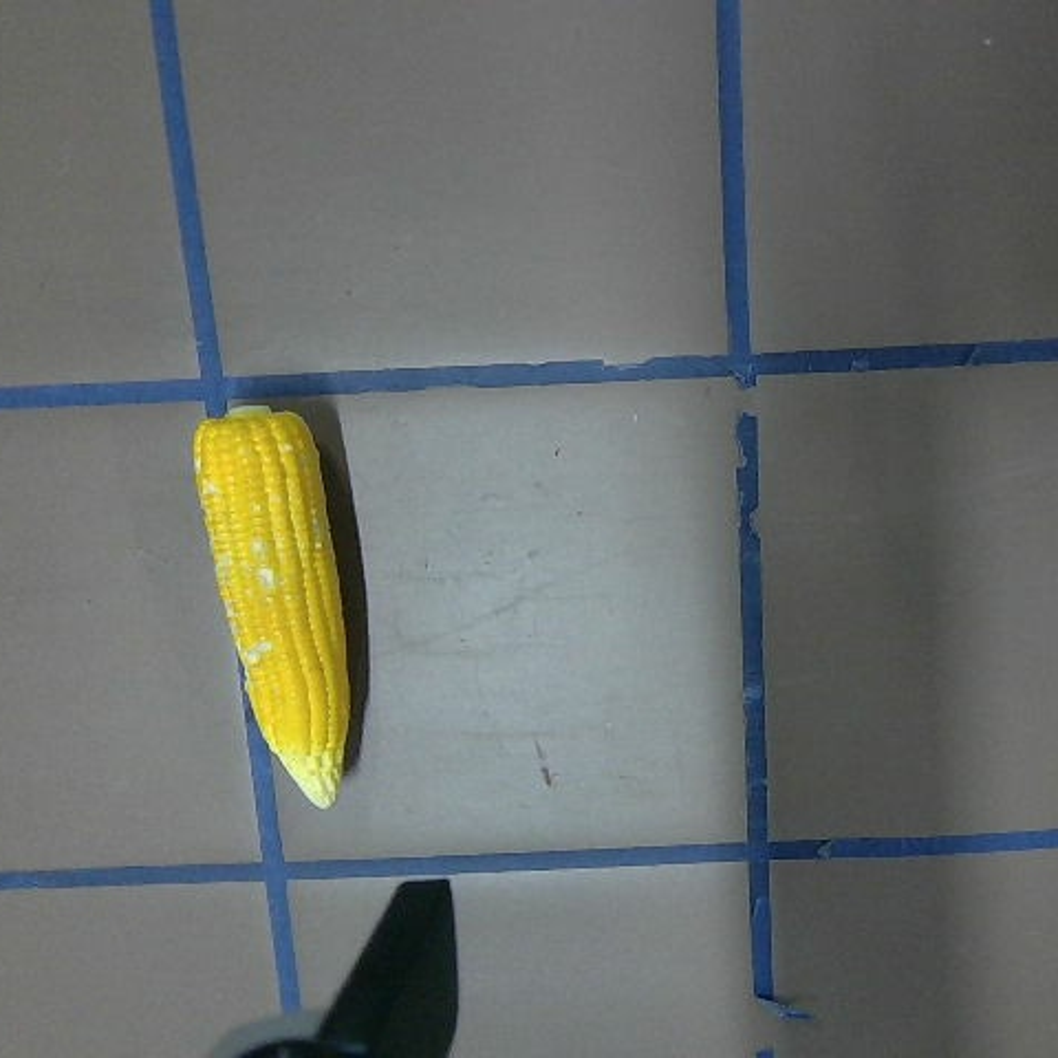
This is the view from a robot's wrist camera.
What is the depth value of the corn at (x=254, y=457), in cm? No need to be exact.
Around 42 cm.
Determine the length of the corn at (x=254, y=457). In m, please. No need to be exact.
I'd put the corn at (x=254, y=457) at 0.18 m.
